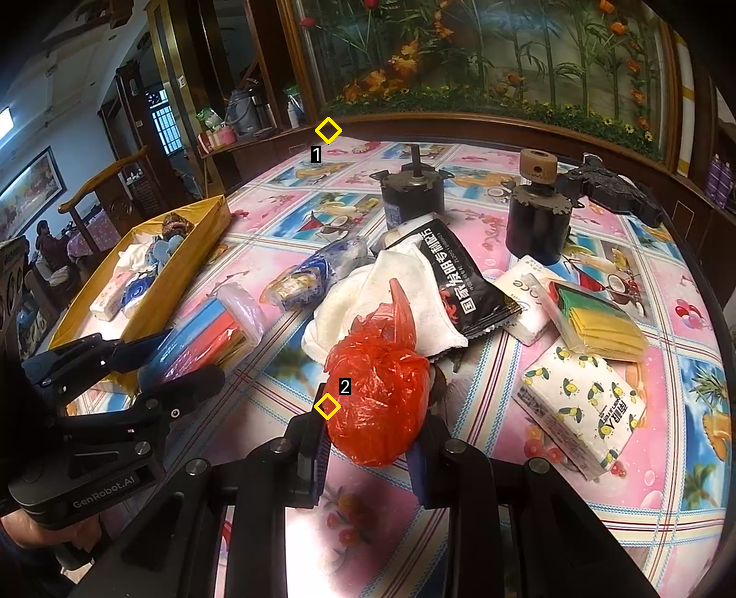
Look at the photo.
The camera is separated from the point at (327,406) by 93 mm.
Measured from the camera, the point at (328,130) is 1262 mm away.
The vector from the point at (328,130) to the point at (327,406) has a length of 1568 mm.
